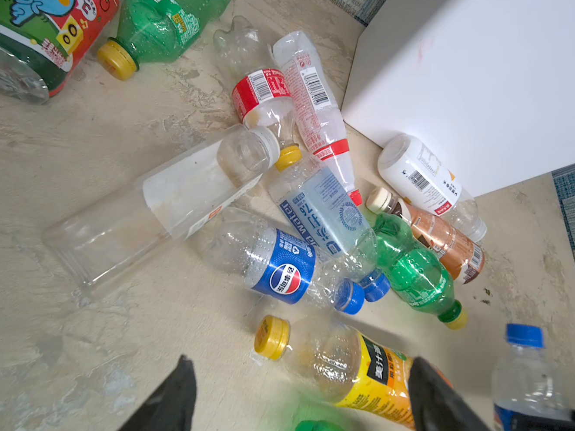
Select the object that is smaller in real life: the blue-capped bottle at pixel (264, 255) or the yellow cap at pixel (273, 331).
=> yellow cap
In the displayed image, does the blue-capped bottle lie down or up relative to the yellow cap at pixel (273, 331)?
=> up
